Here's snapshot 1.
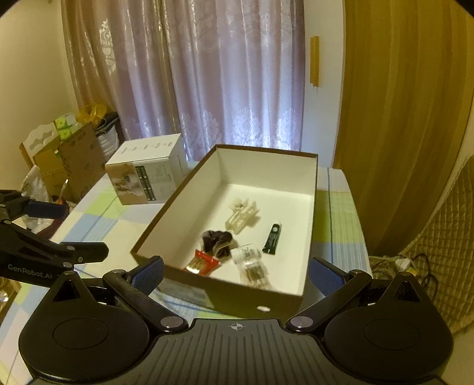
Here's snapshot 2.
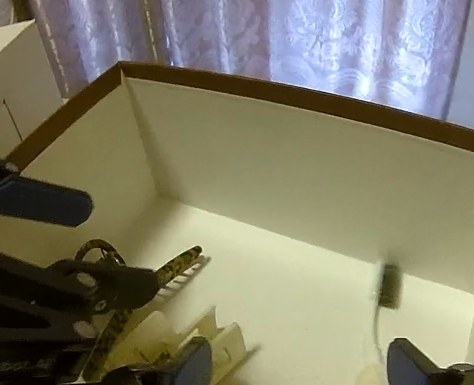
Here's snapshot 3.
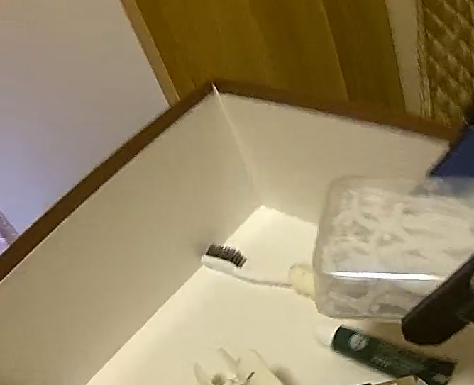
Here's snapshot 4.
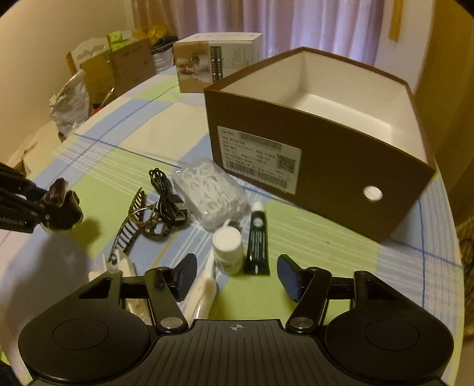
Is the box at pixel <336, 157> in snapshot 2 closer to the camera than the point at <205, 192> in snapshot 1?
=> yes
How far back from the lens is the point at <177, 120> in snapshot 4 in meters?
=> about 0.397 m
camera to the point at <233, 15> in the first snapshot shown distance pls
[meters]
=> about 0.965 m
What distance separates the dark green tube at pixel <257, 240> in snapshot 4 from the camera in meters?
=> about 0.223 m
